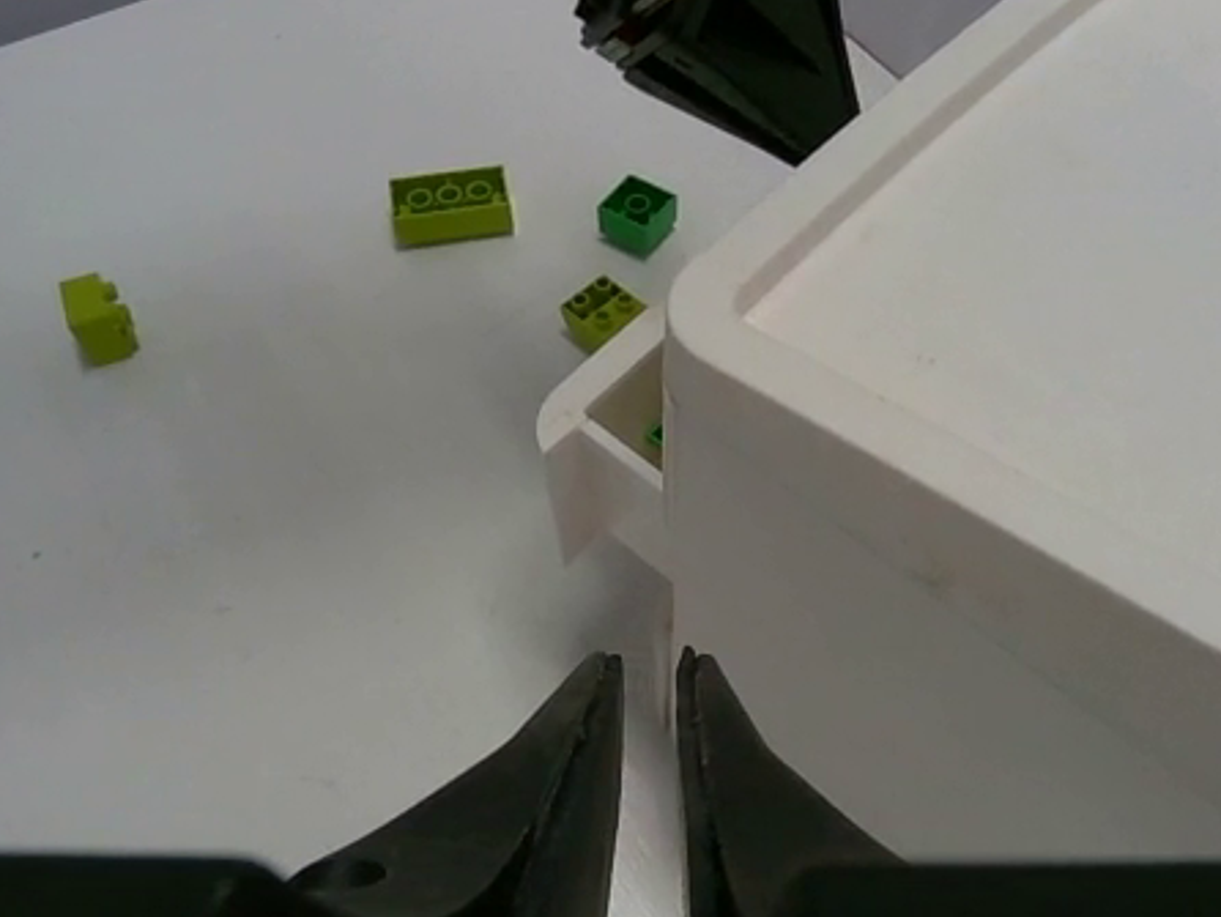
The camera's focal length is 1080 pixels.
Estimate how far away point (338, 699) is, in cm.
46.2
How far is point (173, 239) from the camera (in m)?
0.593
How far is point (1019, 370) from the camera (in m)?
0.251
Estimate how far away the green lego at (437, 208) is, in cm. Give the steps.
Physical size ≈ 6.4 cm
Edges: (394, 214), (508, 199)
Apparent size = √((508 − 394)² + (214 − 199)²) = 115 px
Depth = focal length × physical size / apparent size = 1080 × 6.4 / 115 = 60.1 cm
